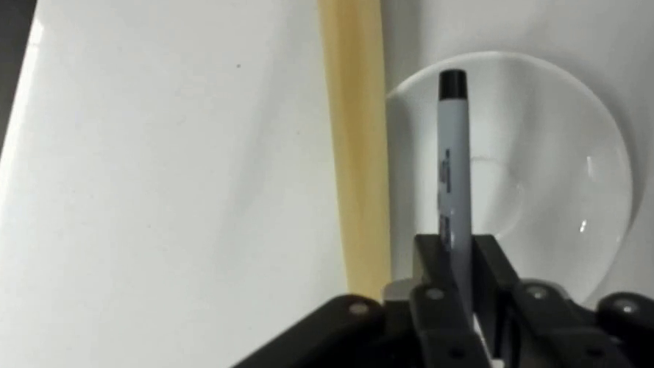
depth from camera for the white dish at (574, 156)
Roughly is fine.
22 cm
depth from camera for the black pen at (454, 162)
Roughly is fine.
16 cm
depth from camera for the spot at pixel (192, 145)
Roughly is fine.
23 cm
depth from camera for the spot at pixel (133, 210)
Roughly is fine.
23 cm
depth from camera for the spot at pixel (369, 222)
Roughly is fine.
21 cm
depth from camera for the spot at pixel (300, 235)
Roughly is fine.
23 cm
